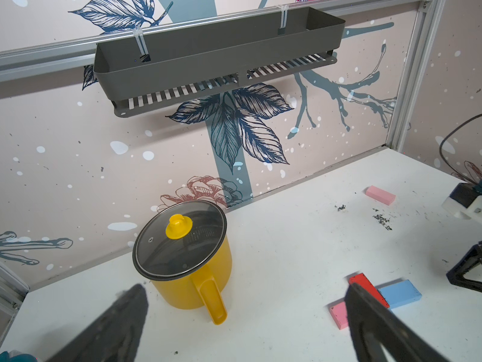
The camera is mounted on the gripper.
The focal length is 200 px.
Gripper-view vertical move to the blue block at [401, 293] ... Down
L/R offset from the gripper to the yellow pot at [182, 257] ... 101 millimetres left
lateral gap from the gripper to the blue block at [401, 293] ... 267 millimetres right
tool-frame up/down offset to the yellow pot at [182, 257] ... 173 millimetres down
